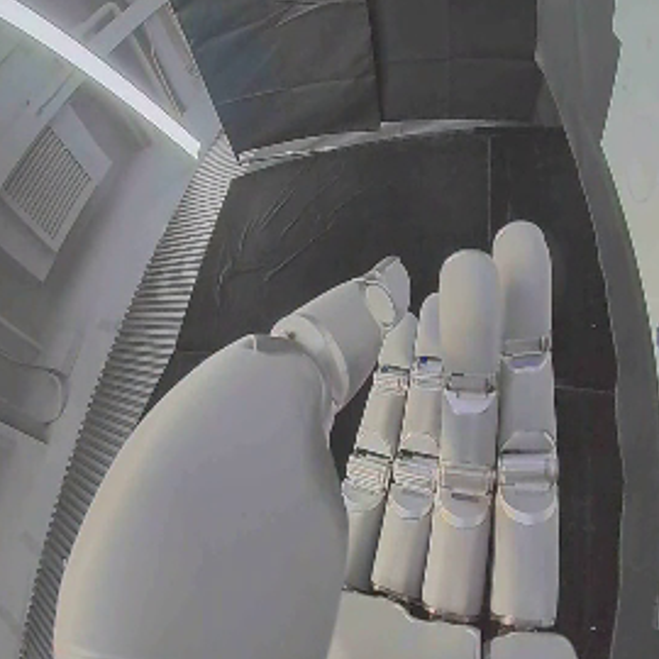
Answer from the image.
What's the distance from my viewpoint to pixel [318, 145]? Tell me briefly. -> Looks like 1304 millimetres.
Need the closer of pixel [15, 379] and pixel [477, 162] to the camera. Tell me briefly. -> It's pixel [477, 162].
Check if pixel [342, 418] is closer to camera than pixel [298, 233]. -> Yes
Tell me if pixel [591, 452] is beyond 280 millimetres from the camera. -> Yes
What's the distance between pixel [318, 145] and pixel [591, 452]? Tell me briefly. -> 1241 millimetres
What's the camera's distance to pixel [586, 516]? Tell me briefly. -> 528 millimetres or so.
